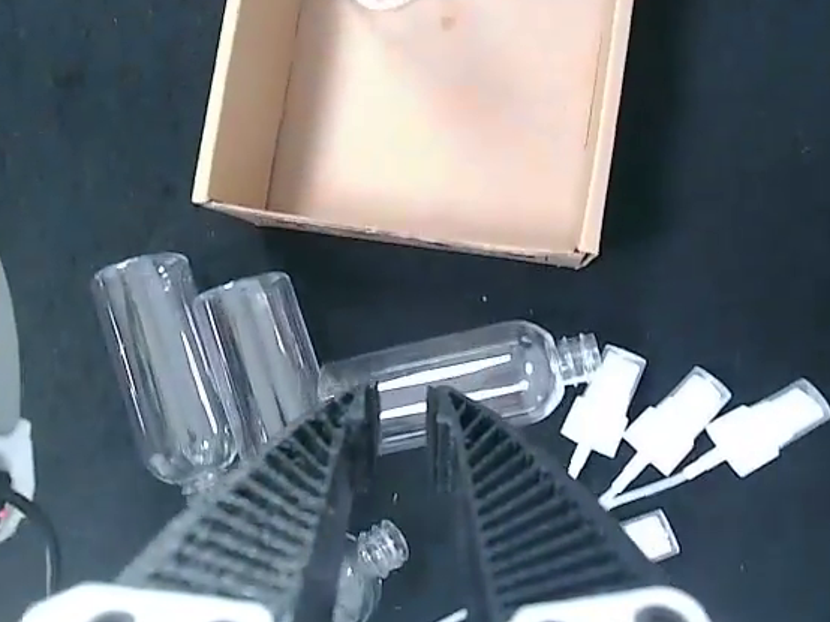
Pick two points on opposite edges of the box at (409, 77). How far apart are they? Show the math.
Real span ≈ 15.6 cm
Endpoints: (218, 52), (618, 106)
Span in pixels = √((618 - 218)² + (106 - 52)²) = 404 px
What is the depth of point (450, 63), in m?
0.301
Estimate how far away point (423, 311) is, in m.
0.298
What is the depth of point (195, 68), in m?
0.326
